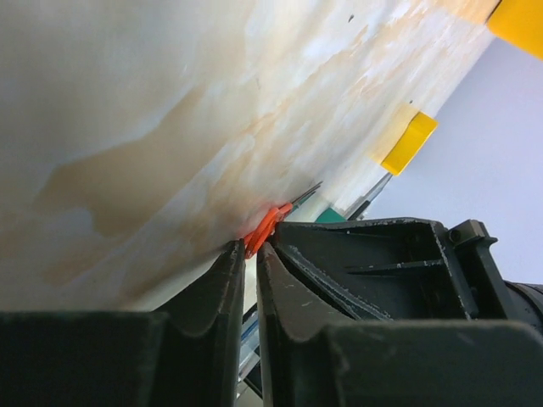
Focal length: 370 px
Is the orange handle located at (265, 227) less than 9 cm out from the lens? no
Which is the far one, the spot at pixel (170, 122) or the spot at pixel (265, 135)? The spot at pixel (265, 135) lies farther out.
The spot at pixel (391, 80) or the spot at pixel (180, 112), farther from camera? The spot at pixel (391, 80) is the more distant one.
